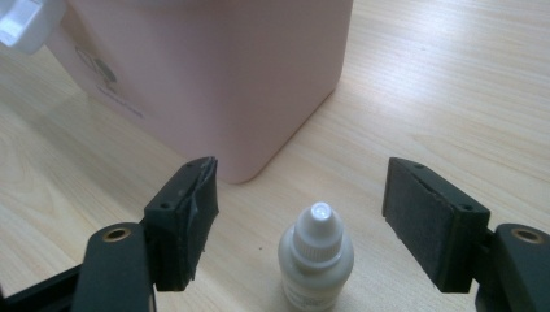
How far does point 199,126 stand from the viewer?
15.8 cm

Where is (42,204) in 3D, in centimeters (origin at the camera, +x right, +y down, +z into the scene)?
(-16.6, 3.4, 20.0)

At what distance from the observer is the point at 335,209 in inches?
7.12

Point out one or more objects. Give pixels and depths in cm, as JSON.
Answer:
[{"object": "small white dropper bottle", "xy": [315, 256], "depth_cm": 9.6}]

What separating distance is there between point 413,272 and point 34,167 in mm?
282

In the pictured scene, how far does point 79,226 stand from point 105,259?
0.541ft

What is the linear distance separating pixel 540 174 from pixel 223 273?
0.214m

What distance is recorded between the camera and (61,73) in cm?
30.2

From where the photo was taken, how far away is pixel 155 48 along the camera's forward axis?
125 millimetres

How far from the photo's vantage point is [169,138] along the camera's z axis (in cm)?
20.4

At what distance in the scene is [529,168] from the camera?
0.621 ft

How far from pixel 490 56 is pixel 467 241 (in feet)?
0.907

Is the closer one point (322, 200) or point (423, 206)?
point (423, 206)

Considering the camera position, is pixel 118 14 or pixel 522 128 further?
pixel 522 128

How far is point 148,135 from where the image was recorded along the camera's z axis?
231 mm

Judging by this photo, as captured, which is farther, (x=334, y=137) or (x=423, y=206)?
(x=334, y=137)

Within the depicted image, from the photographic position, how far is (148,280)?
0.167ft

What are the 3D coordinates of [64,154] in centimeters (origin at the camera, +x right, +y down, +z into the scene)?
(-17.1, -0.2, 22.8)
